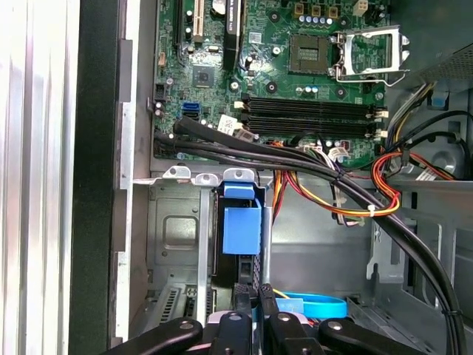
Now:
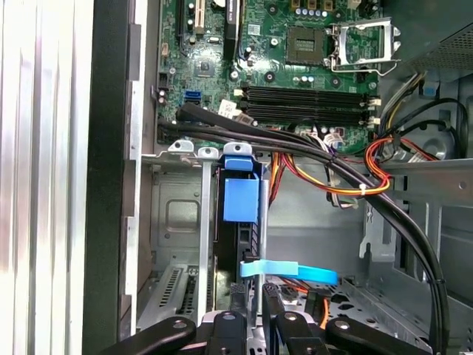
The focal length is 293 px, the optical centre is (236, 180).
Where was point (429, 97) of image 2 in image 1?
[437, 108]
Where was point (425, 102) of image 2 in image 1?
[434, 114]
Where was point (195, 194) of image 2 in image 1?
[193, 210]
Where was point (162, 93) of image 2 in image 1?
[158, 105]
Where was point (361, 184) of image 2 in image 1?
[370, 205]
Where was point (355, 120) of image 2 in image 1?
[361, 132]
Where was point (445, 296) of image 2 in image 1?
[462, 330]
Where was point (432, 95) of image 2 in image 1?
[441, 106]
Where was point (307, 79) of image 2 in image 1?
[311, 90]
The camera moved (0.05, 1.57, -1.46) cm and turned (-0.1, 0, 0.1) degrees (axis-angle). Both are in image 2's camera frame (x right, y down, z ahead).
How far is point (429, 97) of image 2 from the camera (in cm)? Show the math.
Match in image 1: (437, 108)
Lens distortion: small
Without the rotation = (437, 108) rotated by (0.1, 0, -0.1) degrees = (437, 107)
Shift in y = 107 − 97 = 10 px
Pixels from centre = 107 − 180 = -73 px
Depth = (focal length × move down − pixels from centre × move ahead) ÷ shift = (293 × 1.57 − (-73) × (-1.46)) ÷ 10 = (460.01 − 106.58) ÷ 10 = 353.43 ÷ 10 = 35.3 cm
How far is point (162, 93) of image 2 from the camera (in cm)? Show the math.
Match in image 1: (158, 105)
Lens distortion: small
Without the rotation = (158, 105) rotated by (0.1, 0, -0.1) degrees = (158, 105)
Shift in y = 105 − 93 = 12 px
Pixels from centre = 105 − 180 = -75 px
Depth = (focal length × move down − pixels from centre × move ahead) ÷ shift = (293 × 1.57 − (-75) × (-1.46)) ÷ 12 = (460.01 − 109.5) ÷ 12 = 350.51 ÷ 12 = 29.2 cm
